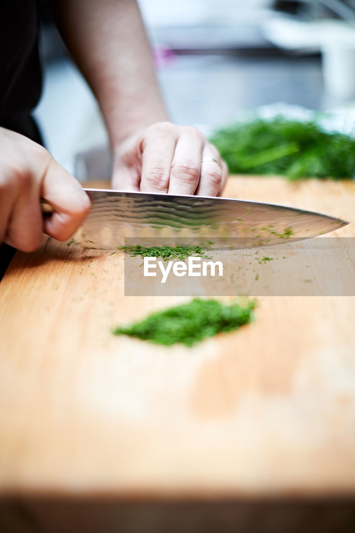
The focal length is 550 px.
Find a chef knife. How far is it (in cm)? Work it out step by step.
Location: (194, 220)
Opposite edges: (85, 218), (343, 225)
Size in pixels = sqrt((343 - 85)^2 + (225 - 218)^2) = 258 px
Physical size: about 19.5 cm
Depth = focal length * physical size / size in pixels = 550 * 19.5 / 258 = 41.6 cm
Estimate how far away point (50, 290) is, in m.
0.389
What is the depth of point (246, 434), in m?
0.305
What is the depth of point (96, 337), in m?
0.353
